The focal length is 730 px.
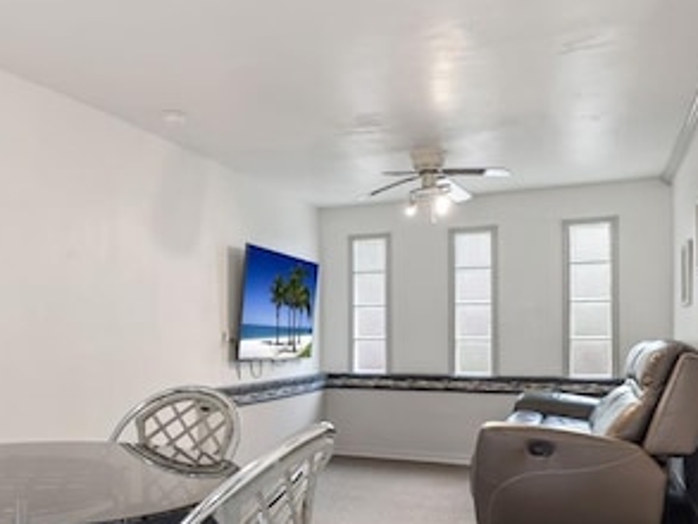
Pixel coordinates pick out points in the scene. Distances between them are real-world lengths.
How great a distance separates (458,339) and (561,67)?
11.7 feet

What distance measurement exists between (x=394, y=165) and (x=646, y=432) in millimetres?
2575

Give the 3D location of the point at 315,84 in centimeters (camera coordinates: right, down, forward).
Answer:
(-19, -87, 376)

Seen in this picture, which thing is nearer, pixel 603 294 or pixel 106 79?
pixel 106 79

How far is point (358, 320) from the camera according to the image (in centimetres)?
723

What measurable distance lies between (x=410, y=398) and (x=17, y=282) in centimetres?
430

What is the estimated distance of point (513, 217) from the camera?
683cm

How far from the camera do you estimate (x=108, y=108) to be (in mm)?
3939

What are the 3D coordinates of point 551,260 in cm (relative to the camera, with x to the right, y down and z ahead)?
(168, 2, 673)

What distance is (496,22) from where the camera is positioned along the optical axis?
314cm

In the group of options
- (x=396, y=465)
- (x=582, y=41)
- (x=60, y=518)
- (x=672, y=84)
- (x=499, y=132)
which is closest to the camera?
(x=60, y=518)

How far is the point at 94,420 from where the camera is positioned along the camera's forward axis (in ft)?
12.2

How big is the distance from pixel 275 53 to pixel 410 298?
4.03 metres

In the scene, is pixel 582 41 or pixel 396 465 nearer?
pixel 582 41

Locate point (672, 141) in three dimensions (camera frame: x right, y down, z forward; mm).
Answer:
(2025, -742, 5270)

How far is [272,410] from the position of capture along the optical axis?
592cm

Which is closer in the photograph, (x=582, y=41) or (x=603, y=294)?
(x=582, y=41)

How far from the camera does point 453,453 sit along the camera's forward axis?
21.8ft

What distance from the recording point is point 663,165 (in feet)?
19.7

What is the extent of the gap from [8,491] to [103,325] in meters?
2.34

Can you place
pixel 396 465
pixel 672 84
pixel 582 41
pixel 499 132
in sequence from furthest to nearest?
1. pixel 396 465
2. pixel 499 132
3. pixel 672 84
4. pixel 582 41

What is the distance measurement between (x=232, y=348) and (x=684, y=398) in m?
2.90

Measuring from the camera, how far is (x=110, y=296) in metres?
3.99
